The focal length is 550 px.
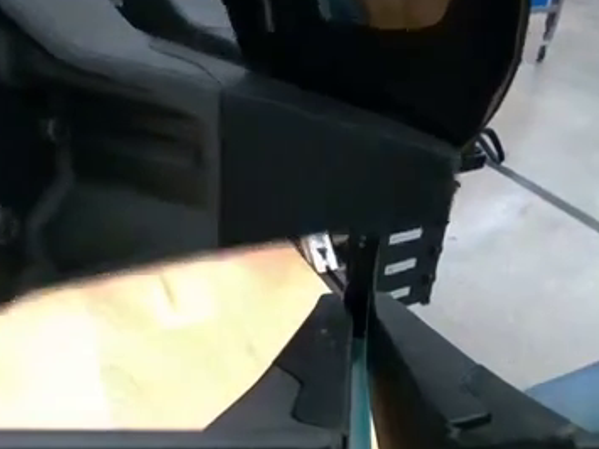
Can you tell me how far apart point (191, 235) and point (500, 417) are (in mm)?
52

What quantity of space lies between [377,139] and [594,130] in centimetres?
331.0

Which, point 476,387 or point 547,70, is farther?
point 547,70

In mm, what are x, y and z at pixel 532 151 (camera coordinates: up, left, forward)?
(362, -1150, 2689)

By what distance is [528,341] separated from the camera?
1.569 meters

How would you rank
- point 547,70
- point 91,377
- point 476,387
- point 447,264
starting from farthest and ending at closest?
point 547,70, point 447,264, point 91,377, point 476,387

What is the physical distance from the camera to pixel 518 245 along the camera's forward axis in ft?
6.570

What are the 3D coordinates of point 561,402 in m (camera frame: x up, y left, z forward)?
(-0.183, -0.268, 0.552)

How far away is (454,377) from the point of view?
0.230ft

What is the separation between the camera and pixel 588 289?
179.2 cm

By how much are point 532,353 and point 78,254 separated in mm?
1636

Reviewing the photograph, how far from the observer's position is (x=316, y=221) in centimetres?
8.4

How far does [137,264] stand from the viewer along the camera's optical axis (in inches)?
3.64

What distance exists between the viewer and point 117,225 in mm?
91

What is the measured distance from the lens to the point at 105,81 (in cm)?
7.8

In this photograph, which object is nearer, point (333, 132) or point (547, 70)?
point (333, 132)

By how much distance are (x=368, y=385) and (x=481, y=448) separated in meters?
0.044

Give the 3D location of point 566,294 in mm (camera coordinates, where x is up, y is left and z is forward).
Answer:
(-228, -868, 1762)

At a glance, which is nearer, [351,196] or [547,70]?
[351,196]

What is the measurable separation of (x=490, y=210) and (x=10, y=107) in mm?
2294

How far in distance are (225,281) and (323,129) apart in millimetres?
382

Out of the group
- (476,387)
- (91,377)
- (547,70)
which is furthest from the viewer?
(547,70)

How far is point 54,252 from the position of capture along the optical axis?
94 mm
